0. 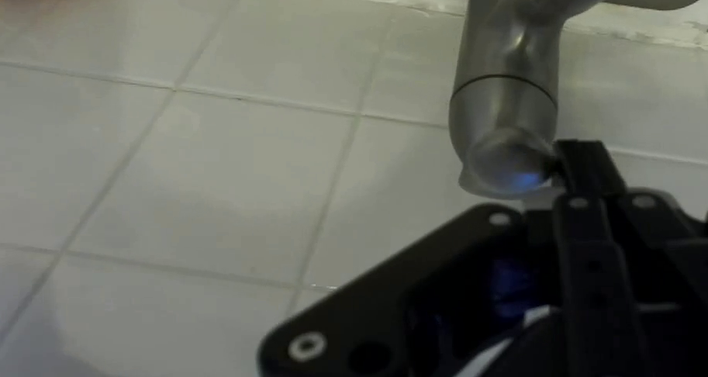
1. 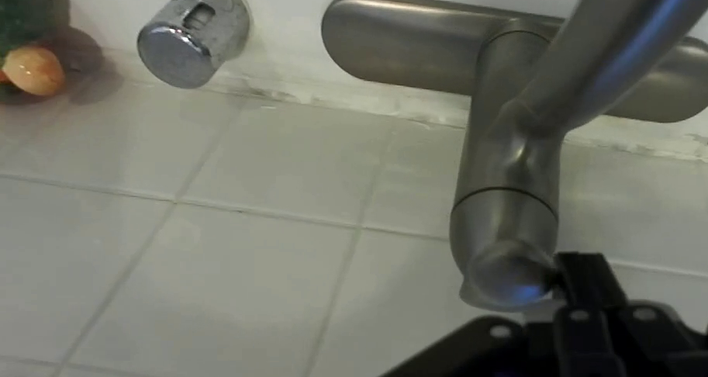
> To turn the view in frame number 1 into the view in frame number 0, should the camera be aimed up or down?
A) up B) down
B) down
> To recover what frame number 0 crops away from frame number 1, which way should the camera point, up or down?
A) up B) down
A) up
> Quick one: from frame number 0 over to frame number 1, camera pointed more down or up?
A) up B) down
A) up
